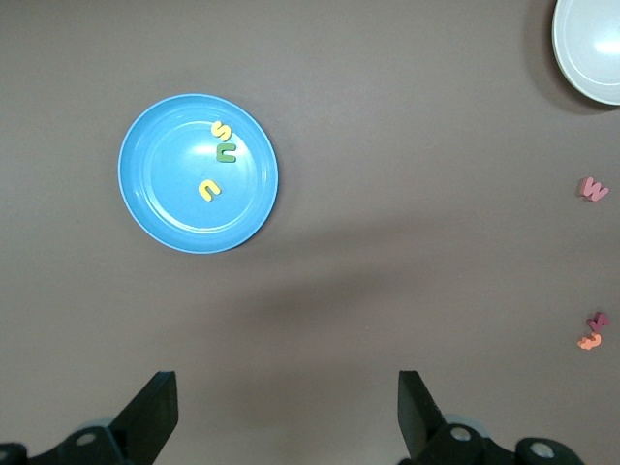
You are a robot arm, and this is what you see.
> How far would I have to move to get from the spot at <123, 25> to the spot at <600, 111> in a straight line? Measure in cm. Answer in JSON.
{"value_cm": 62.1}
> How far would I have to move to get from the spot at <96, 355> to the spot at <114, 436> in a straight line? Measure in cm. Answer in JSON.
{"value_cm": 50.3}
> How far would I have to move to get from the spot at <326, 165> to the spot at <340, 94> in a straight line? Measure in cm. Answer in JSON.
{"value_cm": 9.1}
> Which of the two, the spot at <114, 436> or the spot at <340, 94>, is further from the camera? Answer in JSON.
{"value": "spot at <340, 94>"}
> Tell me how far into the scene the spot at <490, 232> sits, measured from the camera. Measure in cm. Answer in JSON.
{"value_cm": 51.7}
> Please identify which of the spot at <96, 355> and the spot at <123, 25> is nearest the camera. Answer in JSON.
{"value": "spot at <123, 25>"}
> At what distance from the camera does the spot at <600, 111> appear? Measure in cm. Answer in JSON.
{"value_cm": 49.3}
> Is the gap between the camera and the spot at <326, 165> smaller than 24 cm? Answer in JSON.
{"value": false}
